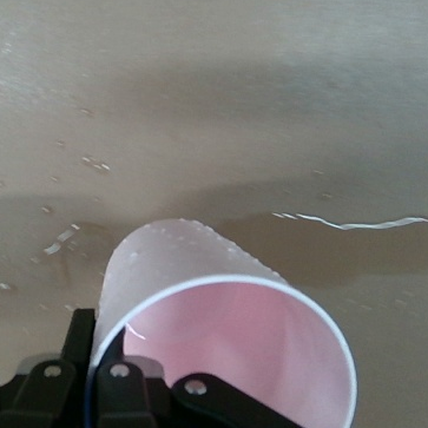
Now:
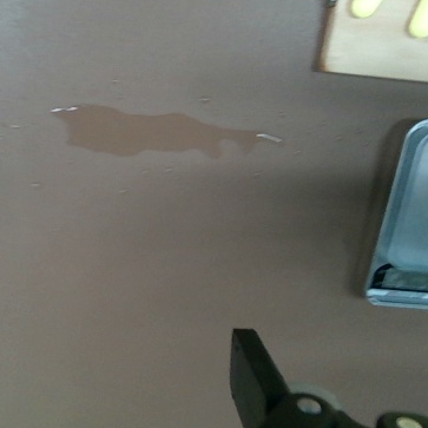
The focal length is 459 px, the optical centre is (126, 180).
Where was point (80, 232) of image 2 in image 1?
hidden
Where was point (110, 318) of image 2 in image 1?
out of view
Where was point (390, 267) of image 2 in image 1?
out of view
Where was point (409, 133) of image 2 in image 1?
out of view
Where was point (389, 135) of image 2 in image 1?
out of view
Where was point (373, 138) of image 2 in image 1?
out of view
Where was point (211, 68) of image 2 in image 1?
out of view
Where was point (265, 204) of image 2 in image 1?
out of view
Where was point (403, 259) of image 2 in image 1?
out of view
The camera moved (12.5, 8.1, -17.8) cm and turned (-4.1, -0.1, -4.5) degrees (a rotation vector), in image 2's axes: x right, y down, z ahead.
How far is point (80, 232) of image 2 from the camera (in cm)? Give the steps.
Match in image 1: hidden, so can't triangulate
Estimated depth ≈ 49.4 cm
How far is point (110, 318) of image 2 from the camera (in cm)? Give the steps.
Match in image 1: out of view, so can't triangulate
Estimated depth ≈ 52.5 cm
